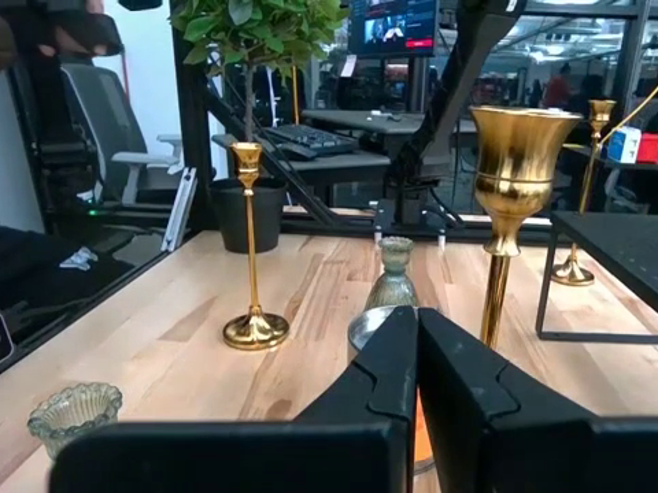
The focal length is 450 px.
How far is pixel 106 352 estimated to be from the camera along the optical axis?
452 mm

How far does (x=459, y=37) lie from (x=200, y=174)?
1.537 feet

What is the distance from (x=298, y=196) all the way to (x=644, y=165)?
2.058m

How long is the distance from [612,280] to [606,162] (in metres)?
1.933

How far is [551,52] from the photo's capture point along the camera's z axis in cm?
322.2

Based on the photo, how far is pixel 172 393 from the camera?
15.38 inches

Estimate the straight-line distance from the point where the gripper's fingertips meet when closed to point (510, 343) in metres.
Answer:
0.389

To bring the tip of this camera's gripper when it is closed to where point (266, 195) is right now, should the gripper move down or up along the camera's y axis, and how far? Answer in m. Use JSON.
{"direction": "up", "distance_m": 0.097}

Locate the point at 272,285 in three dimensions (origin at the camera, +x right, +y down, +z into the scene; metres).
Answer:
(-0.073, 0.051, 0.595)

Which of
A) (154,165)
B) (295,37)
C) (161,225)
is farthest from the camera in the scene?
(154,165)

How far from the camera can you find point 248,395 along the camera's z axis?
15.16 inches

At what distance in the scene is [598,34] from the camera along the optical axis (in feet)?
10.169

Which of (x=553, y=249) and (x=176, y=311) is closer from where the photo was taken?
(x=553, y=249)

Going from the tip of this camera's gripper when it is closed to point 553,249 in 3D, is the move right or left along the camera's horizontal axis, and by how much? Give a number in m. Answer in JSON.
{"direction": "right", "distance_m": 0.210}

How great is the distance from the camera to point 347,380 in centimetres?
6.8

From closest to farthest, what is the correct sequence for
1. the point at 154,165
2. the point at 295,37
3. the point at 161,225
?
the point at 295,37, the point at 161,225, the point at 154,165

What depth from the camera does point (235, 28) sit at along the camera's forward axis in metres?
0.548

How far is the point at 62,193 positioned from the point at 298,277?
52.3 cm

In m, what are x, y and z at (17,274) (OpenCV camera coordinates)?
(-0.329, 0.030, 0.509)

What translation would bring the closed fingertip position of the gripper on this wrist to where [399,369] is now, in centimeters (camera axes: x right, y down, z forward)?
(-1.2, 0.1, -3.7)

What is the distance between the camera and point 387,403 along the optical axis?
6.0cm

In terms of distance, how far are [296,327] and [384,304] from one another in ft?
0.324

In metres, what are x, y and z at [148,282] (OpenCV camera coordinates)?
(-0.233, 0.048, 0.608)

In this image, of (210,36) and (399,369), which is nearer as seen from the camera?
(399,369)

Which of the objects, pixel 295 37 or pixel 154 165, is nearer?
pixel 295 37

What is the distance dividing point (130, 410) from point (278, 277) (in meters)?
0.277

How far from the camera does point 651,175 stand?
2170 millimetres
